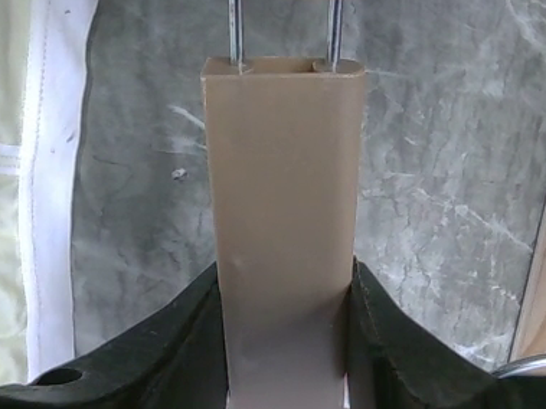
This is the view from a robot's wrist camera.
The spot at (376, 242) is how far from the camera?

around 23 centimeters

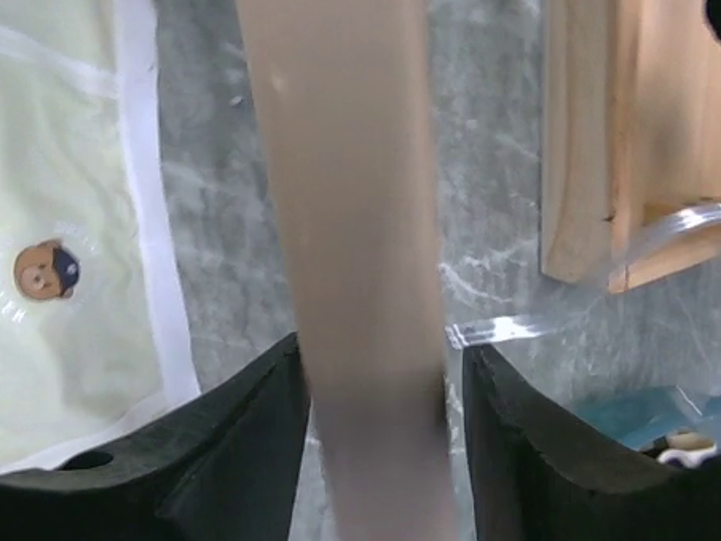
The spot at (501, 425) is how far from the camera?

around 9 centimeters

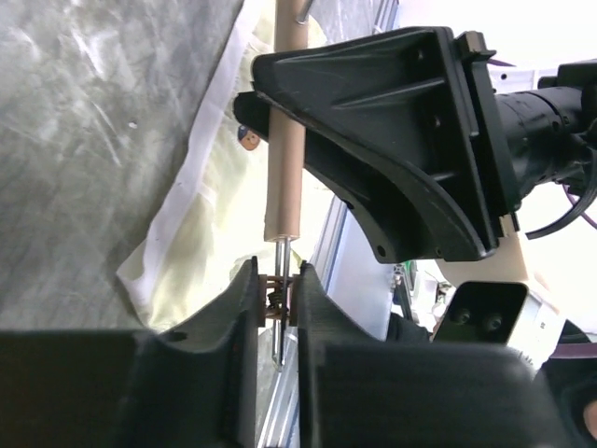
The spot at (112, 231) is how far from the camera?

around 18 centimeters

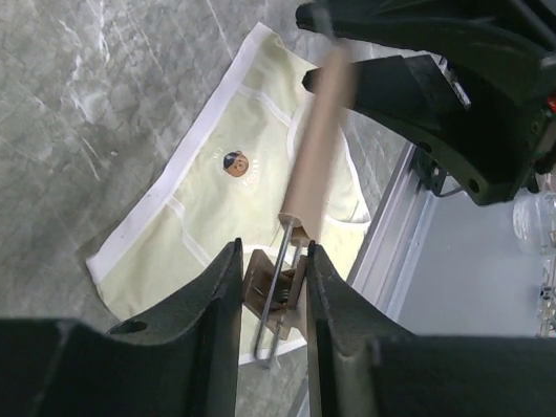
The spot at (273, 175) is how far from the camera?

around 38 centimeters

